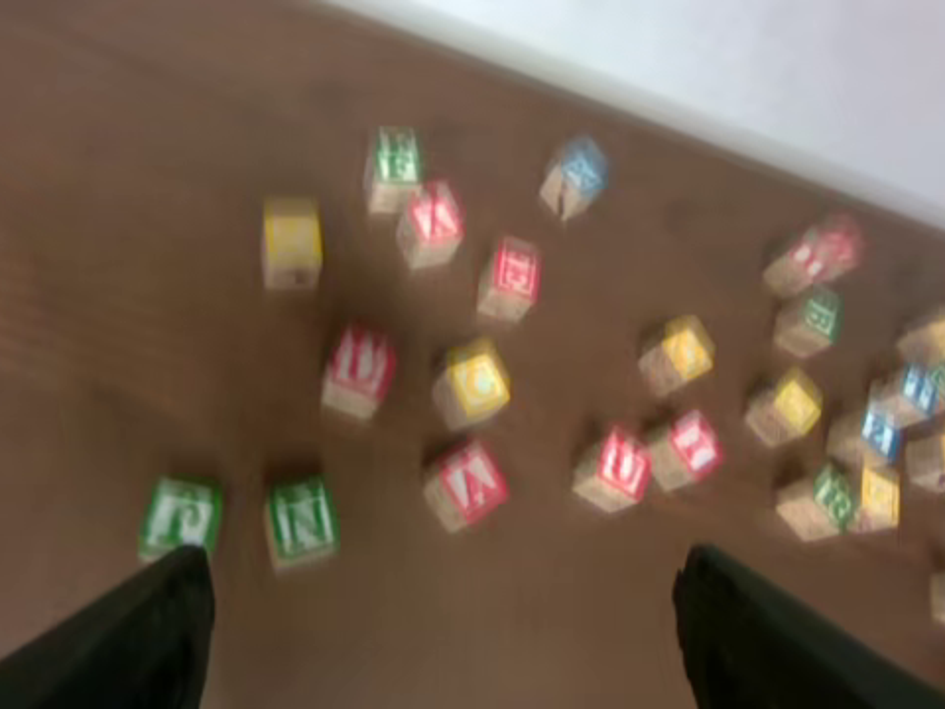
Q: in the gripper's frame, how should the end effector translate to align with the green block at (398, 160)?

left: 1.0 inches and up: 0.2 inches

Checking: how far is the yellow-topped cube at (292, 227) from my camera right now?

around 14.2 inches

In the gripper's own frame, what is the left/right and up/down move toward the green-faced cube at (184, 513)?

left: 4.5 inches and down: 4.6 inches

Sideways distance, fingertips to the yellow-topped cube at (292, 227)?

left: 3.3 inches

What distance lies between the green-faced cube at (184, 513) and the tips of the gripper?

around 8.8 inches

